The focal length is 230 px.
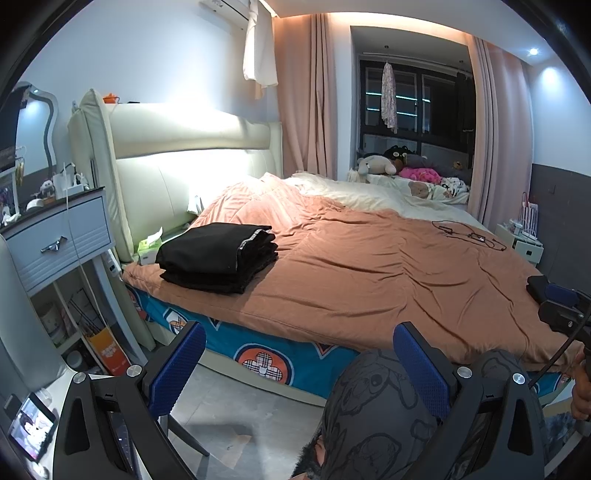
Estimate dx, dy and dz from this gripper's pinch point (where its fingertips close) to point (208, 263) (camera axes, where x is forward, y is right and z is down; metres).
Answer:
(0.345, -0.192, -0.018)

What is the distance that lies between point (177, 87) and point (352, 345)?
1.475 metres

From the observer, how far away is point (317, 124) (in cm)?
170.2

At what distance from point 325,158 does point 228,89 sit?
98.5 centimetres

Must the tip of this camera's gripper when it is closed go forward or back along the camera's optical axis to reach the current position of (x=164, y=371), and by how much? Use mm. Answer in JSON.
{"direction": "back", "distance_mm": 64}

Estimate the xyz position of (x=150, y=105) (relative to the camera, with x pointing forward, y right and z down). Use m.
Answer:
(0.671, -0.631, -0.653)

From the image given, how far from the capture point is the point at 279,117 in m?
1.828

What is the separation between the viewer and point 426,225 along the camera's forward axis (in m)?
1.079

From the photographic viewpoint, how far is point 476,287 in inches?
22.07

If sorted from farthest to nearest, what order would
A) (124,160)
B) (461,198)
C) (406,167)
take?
(406,167) > (461,198) > (124,160)

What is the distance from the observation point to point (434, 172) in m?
1.767

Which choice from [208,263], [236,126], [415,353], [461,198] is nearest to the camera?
[415,353]

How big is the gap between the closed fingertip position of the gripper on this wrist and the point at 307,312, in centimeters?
37.0

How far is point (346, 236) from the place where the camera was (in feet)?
3.100

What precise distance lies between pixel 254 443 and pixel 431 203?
1786mm

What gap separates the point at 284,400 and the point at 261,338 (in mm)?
350

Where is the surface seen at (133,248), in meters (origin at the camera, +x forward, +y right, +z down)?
(0.721, -0.629, -0.028)

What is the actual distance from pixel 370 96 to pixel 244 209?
8.153 ft

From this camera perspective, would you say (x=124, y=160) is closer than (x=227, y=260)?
No

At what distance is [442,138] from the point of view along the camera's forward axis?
2.082 m

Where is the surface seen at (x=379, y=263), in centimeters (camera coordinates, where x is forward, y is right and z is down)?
(72.4, 27.8, 2.4)

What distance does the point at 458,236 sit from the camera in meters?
0.960

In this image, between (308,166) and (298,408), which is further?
(308,166)

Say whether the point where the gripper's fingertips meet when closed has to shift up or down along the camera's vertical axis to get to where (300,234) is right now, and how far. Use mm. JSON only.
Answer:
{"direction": "up", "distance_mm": 127}

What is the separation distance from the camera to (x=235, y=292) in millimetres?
530

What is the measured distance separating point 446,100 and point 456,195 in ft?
4.604

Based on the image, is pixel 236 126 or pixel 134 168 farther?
pixel 236 126
